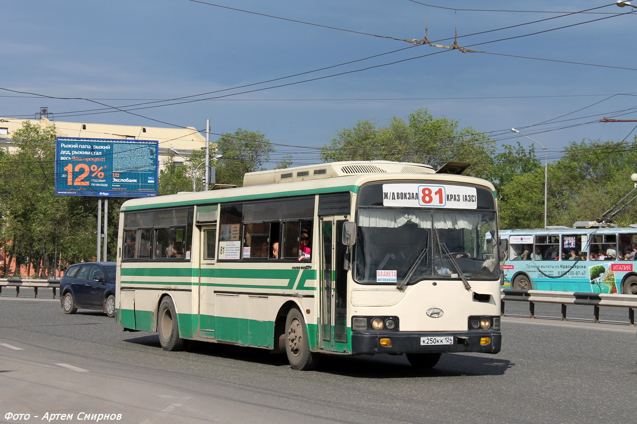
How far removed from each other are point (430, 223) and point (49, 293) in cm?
3354

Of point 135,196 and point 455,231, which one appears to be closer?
point 455,231

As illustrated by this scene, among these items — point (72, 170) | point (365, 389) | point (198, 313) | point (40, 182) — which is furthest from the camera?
point (40, 182)

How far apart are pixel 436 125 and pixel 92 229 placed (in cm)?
3289

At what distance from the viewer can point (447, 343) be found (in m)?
10.9

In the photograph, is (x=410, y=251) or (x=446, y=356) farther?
(x=446, y=356)

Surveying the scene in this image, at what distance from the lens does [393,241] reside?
35.8ft

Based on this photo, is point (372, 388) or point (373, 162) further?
point (373, 162)

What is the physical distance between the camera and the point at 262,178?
14.0m

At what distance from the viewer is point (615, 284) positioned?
31.2m

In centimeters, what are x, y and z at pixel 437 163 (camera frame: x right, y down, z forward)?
(1072, -437, 7375)

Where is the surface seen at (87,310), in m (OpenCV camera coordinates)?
(-7.46, 3.20, 26.48)

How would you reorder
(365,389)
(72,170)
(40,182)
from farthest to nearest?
(40,182), (72,170), (365,389)

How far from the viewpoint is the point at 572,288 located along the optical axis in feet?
108

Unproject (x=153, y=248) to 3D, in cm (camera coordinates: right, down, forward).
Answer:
(-322, 71, 1599)

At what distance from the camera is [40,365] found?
12.1m

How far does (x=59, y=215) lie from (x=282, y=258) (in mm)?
59641

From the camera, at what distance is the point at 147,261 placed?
16.1m

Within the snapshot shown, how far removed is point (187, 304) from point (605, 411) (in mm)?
8124

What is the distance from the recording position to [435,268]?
11.0m

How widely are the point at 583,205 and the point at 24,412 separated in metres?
62.3

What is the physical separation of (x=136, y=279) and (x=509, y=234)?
22.8 meters

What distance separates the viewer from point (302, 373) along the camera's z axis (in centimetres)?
1158
